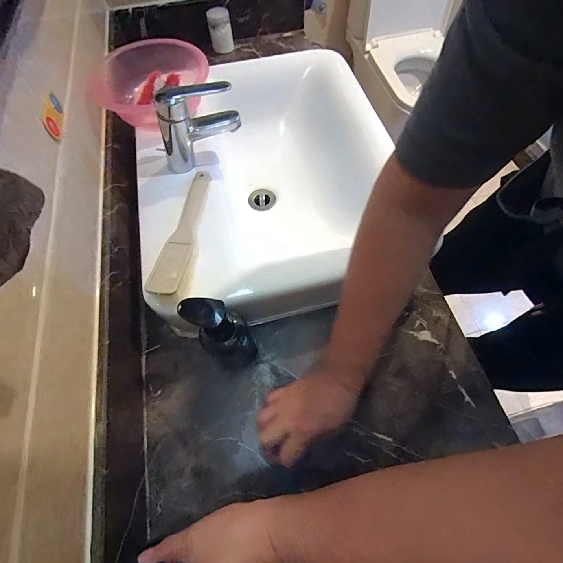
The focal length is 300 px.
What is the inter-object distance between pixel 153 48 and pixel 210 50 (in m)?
0.421

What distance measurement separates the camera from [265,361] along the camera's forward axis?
1.514 feet

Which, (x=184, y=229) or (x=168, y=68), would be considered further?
(x=168, y=68)

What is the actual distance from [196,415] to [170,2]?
0.963m

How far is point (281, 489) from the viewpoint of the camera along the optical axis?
14.95 inches

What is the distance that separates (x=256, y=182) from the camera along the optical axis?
652 millimetres

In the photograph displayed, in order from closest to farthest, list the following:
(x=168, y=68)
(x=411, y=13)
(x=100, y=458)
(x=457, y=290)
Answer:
(x=100, y=458) < (x=168, y=68) < (x=457, y=290) < (x=411, y=13)

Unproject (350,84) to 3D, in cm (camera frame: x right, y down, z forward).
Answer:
(14.7, -41.6, 62.9)

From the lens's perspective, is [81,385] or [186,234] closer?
[81,385]

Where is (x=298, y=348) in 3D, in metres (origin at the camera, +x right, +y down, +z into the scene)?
(0.027, 0.106, 0.472)

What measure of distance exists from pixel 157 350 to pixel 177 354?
3.4cm

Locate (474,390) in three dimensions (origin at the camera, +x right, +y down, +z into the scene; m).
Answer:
(0.282, 0.160, 0.435)

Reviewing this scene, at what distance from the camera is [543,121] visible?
214 millimetres

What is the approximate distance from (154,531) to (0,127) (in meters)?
0.481

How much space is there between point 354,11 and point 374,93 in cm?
34.3

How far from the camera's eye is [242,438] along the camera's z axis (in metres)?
0.410

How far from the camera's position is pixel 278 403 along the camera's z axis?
38.2 cm

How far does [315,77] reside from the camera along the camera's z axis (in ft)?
2.059

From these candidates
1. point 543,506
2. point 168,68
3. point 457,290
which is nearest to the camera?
point 543,506

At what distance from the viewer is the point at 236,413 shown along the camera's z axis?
1.397 feet

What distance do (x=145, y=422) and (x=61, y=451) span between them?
139 millimetres

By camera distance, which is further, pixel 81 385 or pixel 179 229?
pixel 179 229

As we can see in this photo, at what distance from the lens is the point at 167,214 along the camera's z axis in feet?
1.539
